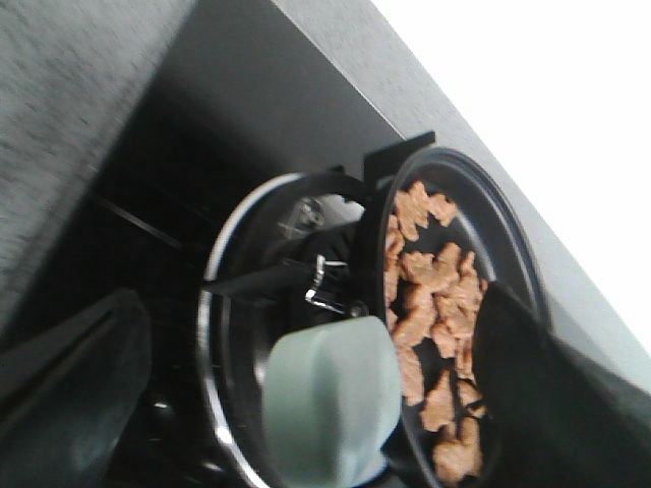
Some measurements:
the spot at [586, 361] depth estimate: 0.078 m.
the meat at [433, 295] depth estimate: 0.231 m.
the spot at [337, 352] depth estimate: 0.100 m.
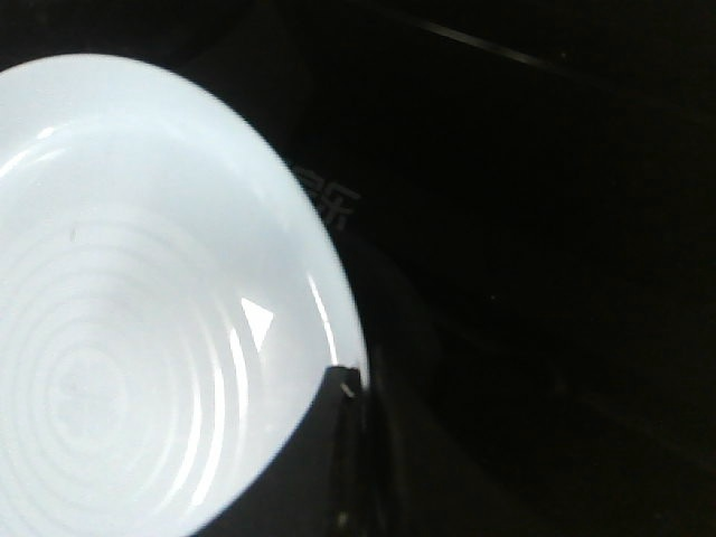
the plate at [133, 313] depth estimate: 0.144 m.
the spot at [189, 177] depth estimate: 0.140 m.
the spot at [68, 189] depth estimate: 0.146 m.
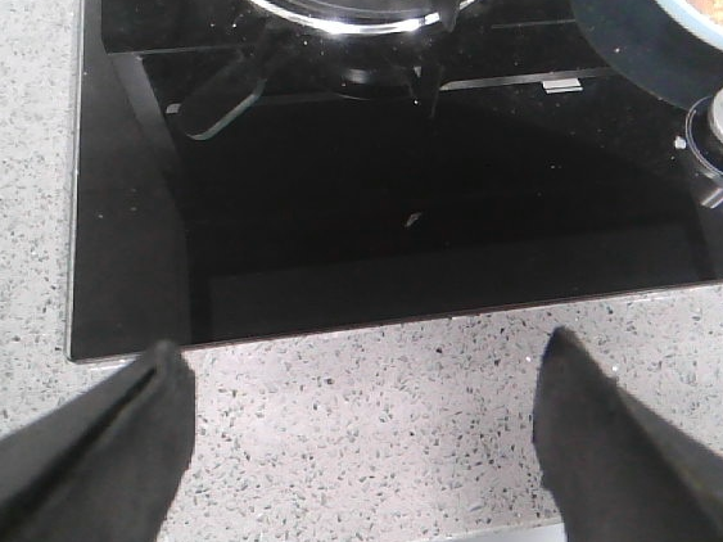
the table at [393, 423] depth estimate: 0.254 m.
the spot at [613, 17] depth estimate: 0.338 m.
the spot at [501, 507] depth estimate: 0.243 m.
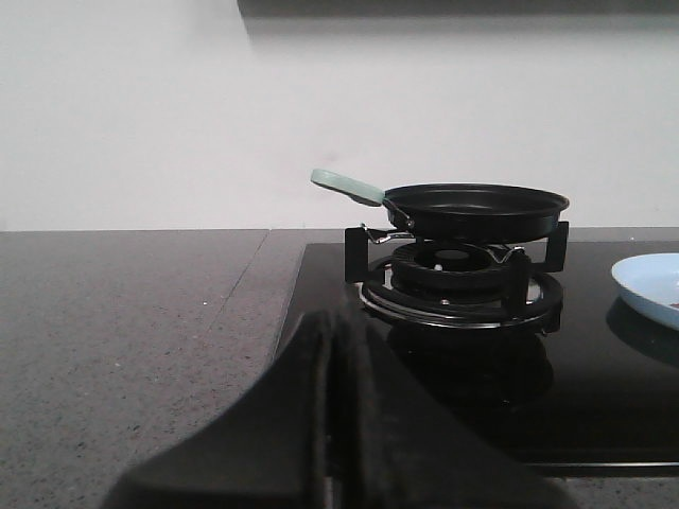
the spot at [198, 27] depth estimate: 0.683 m.
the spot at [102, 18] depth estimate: 0.680 m.
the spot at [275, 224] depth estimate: 0.756 m.
